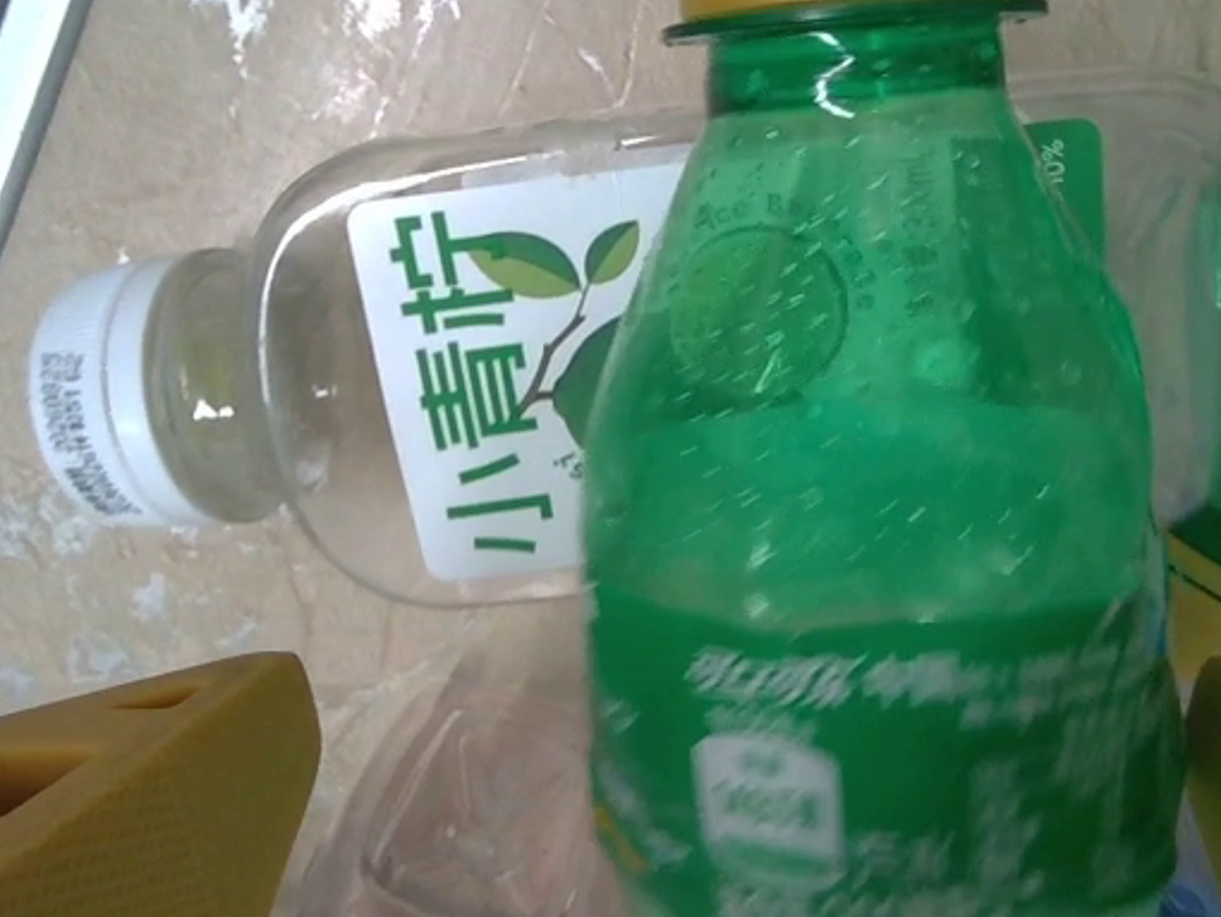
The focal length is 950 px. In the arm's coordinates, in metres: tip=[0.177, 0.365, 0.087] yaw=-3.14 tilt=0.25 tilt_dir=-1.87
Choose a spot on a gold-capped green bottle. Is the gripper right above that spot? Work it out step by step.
Gold-capped green bottle: pixel (867, 508)
Spot straight below the gripper: (748, 698)
Error right in the picture: about 0.007 m
Error up in the picture: about 0.028 m
Picture right, in the arm's axes = (cos(yaw), sin(yaw)) = (cos(-3.14), sin(-3.14)) = (-1.000, -0.002)
Picture up, in the arm's axes = (-sin(yaw), cos(yaw)) = (0.002, -1.000)
Move = error right * picture right + error up * picture up = 0.007 * (-1.000, -0.002) + 0.028 * (0.002, -1.000) = (-0.007, -0.028) m
Goal = tip + move = (0.177, 0.365) + (-0.007, -0.028) = (0.170, 0.337) m
Distance to move = sqrt((-0.007)^2 + (-0.028)^2) = 0.029 m
Lined up (within 0.02 m)? 0.029 >= 0.02, so no
